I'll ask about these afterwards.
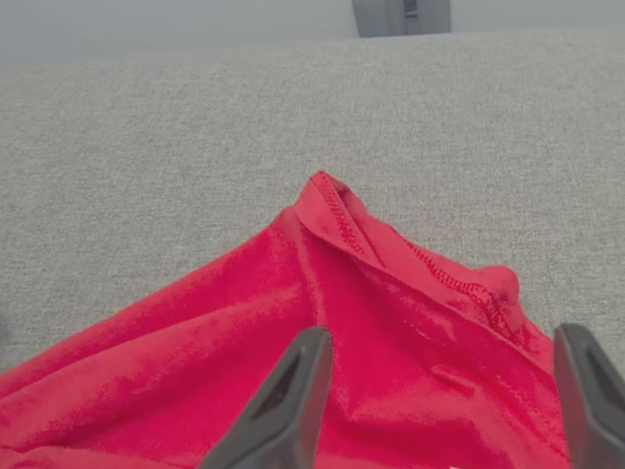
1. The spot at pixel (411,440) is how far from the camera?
I'd estimate 6.3 inches.
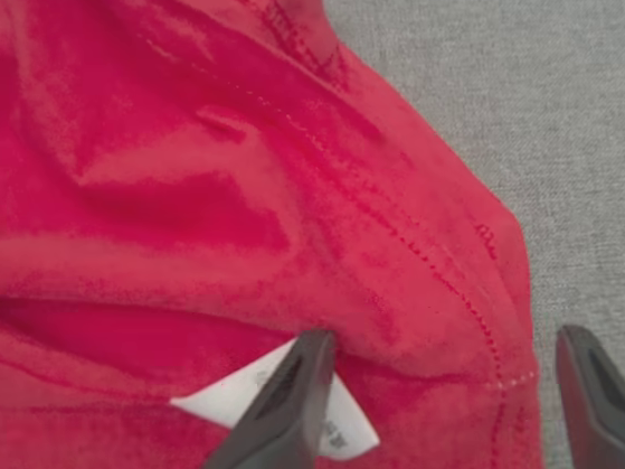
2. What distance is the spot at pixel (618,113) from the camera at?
Maybe 5.5 inches.
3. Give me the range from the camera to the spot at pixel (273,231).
Approximately 4.8 inches.
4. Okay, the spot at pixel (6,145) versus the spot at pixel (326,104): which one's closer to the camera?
That would be the spot at pixel (326,104).
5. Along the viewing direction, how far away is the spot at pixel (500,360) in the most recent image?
Roughly 4.4 inches.
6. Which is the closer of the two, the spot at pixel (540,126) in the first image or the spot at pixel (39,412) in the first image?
Pretty sure it's the spot at pixel (39,412) in the first image.
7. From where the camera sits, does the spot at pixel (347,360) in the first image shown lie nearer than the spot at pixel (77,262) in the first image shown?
Yes
